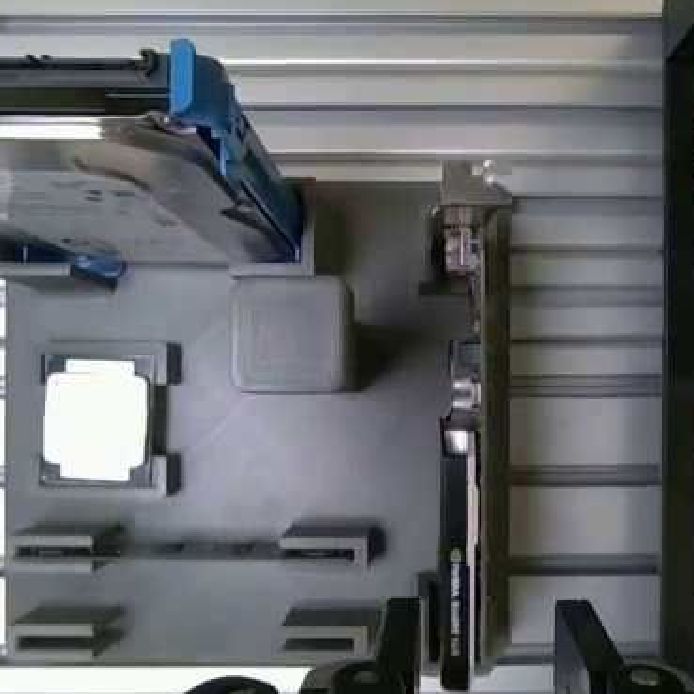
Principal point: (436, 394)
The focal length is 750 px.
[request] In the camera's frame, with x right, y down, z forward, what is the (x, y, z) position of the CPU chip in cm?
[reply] (-14.0, 1.1, 30.2)
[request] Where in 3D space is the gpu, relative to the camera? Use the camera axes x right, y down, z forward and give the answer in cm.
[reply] (1.0, 2.9, 24.5)
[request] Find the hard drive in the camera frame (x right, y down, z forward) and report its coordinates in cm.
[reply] (-9.9, -5.9, 18.6)
